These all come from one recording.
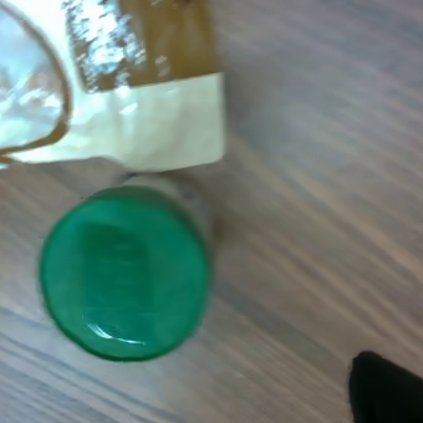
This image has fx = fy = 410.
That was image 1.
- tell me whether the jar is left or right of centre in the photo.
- left
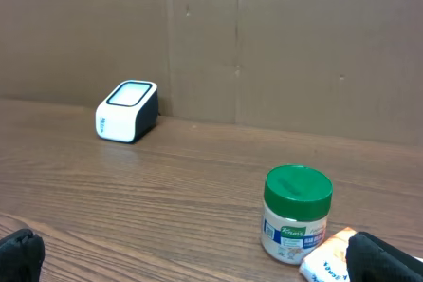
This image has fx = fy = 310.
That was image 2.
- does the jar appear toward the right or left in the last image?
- right
